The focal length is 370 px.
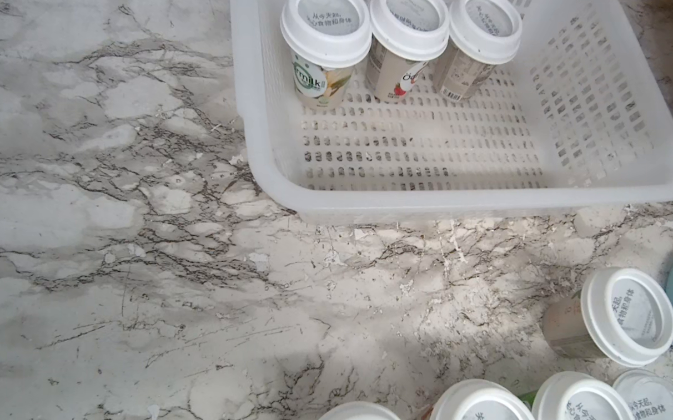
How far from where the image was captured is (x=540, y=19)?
40.3cm

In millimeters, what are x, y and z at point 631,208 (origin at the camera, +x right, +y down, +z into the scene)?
(334, -2, 398)

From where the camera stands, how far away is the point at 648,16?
0.569m

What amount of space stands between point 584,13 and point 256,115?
332 mm

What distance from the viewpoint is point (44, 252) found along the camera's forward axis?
0.281 meters

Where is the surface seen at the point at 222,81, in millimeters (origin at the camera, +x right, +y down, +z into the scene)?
(-103, -109, 372)

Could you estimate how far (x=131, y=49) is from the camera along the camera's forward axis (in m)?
0.369

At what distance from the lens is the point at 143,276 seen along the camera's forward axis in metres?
0.284

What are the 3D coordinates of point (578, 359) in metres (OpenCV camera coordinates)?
(0.219, 0.126, 0.308)

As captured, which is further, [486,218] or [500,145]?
[500,145]

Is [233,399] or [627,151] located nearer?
[233,399]

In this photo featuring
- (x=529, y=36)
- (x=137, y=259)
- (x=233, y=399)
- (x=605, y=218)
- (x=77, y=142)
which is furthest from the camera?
(x=529, y=36)

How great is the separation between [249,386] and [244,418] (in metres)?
0.020

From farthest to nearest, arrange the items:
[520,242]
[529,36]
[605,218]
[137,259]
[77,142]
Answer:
[529,36] → [605,218] → [520,242] → [77,142] → [137,259]

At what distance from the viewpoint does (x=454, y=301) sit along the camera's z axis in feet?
1.036

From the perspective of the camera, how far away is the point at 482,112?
413 millimetres

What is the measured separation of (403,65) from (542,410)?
27.0 centimetres

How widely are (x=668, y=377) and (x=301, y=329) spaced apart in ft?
1.152

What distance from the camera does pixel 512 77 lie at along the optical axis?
0.444 meters

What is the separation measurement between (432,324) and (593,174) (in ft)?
0.658

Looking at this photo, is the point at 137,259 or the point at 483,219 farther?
the point at 483,219

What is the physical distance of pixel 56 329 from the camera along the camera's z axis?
0.855 ft

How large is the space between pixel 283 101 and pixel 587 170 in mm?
289
